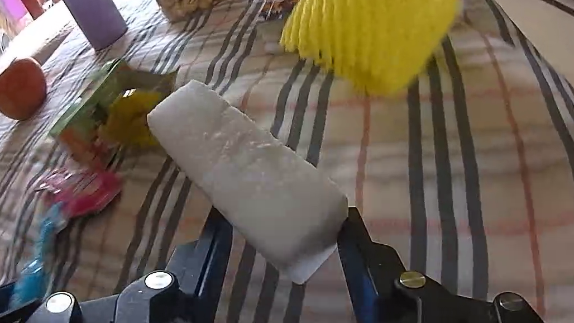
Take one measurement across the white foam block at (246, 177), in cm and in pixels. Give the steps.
Real size ~ 2.8 cm
Opposite edges: (216, 208), (281, 143)
Size in the image = sqrt((281 - 216)**2 + (208 - 143)**2) = 92 px
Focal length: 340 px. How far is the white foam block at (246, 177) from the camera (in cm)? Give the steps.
Distance from the camera = focal length * real size / size in the image = 340 * 2.8 / 92 = 10.3 cm
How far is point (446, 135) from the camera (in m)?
0.155
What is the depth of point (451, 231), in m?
0.123
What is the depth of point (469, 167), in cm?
13.9
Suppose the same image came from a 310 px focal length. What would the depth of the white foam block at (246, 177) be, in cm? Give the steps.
Distance from the camera = focal length * real size / size in the image = 310 * 2.8 / 92 = 9.4 cm
